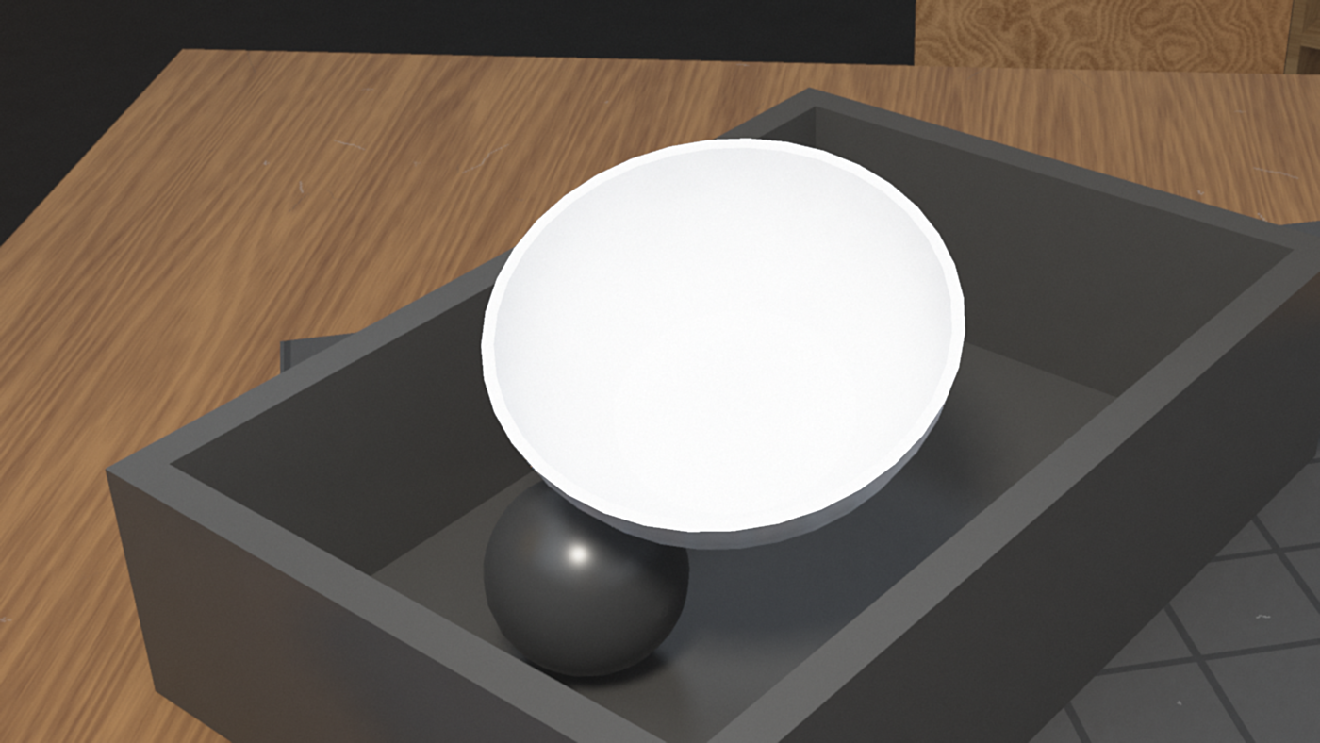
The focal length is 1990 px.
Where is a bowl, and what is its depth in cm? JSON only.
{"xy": [724, 341], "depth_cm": 55.6}
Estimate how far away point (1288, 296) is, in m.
0.564
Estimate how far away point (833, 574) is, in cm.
58.1
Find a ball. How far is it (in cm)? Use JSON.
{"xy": [580, 586], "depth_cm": 51.2}
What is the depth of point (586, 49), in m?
2.980
